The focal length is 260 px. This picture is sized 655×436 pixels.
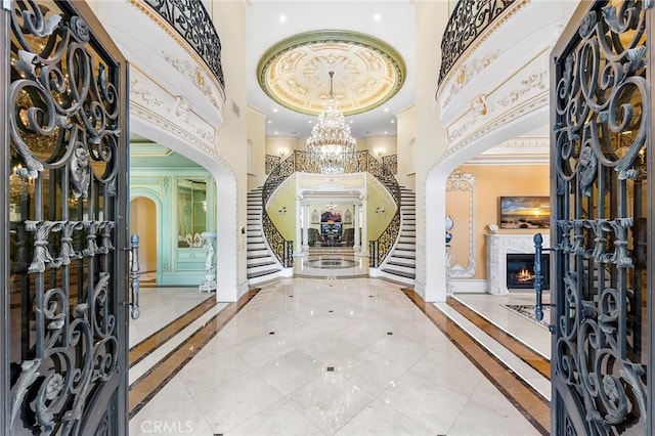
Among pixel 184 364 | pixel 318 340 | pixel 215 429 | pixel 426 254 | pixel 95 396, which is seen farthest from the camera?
pixel 426 254

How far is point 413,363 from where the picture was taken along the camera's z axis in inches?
122

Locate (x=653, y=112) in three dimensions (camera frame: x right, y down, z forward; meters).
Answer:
(1.00, -0.33, 0.81)

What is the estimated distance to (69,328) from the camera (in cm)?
108

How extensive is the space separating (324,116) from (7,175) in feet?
28.5

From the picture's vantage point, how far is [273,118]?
1210 centimetres

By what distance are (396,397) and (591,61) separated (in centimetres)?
281

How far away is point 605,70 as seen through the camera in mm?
1052

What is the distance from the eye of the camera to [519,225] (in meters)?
6.41

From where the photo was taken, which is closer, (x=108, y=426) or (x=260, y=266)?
(x=108, y=426)

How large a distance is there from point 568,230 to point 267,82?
991cm

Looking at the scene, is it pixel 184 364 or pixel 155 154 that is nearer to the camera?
pixel 184 364

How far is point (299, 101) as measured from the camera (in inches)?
428

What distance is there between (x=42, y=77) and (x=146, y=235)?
31.3 feet

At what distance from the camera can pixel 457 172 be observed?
21.2 ft

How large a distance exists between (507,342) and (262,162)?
10.4 metres

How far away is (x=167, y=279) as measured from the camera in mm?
6879

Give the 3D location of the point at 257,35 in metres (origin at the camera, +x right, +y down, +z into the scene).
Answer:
(-1.86, -4.85, 6.96)

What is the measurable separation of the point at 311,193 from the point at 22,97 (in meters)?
11.8

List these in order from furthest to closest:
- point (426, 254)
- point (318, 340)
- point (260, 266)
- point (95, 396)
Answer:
point (260, 266) → point (426, 254) → point (318, 340) → point (95, 396)

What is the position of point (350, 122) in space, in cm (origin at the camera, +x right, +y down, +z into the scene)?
(110, -456, 1250)

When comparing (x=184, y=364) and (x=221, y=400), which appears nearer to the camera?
(x=221, y=400)

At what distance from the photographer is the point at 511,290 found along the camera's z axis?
20.8ft
